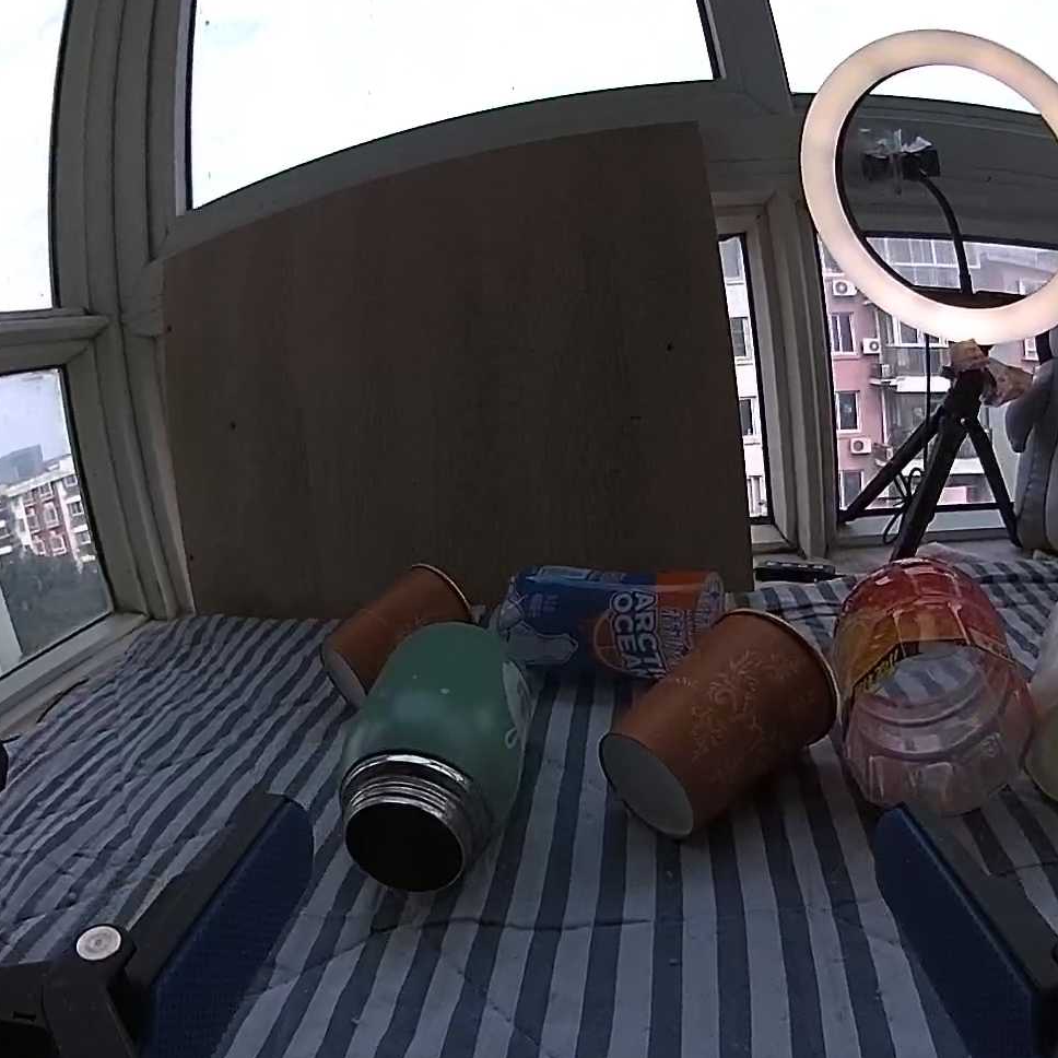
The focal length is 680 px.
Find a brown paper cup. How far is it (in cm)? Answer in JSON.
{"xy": [748, 698], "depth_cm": 25.8}
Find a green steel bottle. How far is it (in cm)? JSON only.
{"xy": [437, 733], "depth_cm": 24.8}
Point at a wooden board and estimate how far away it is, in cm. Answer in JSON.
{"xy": [474, 368], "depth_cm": 53.5}
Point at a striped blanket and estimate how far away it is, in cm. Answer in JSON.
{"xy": [650, 1049], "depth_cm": 16.7}
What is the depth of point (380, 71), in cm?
51.0
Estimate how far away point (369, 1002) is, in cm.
19.2
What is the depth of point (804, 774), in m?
0.288
